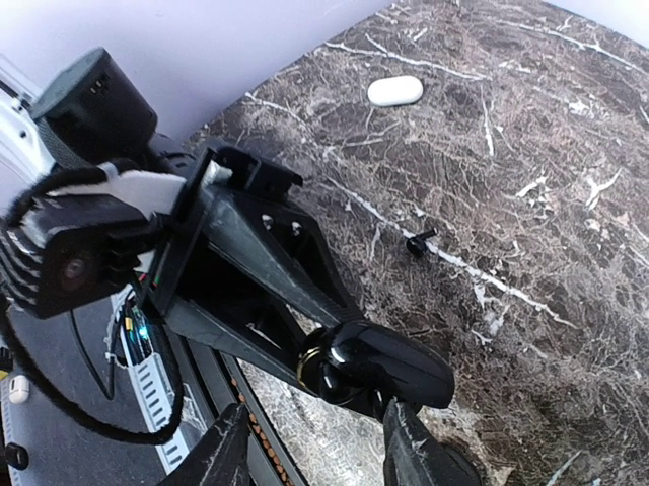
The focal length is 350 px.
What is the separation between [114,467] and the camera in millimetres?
283

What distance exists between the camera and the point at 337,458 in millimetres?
235

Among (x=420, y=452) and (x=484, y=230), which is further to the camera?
(x=484, y=230)

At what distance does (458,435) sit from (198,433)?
0.23 m

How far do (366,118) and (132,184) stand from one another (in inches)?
12.82

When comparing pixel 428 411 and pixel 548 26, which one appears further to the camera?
pixel 548 26

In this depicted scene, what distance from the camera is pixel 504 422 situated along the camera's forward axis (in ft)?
0.67

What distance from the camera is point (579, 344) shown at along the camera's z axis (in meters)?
0.21

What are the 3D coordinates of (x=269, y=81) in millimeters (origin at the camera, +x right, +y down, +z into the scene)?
(-73, -262, 515)

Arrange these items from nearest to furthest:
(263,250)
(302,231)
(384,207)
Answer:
(263,250), (302,231), (384,207)

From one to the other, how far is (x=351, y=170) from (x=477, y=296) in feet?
0.61

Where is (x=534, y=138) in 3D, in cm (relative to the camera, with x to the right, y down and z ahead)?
(23.1, -11.1, 30.4)

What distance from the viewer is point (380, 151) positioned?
1.191 feet

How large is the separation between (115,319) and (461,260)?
0.40 meters

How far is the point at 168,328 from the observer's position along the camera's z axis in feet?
1.14

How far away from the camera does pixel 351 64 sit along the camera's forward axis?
0.47 m

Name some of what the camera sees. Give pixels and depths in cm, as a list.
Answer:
- marble table (568,203): 26.1 cm

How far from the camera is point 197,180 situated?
0.15 m
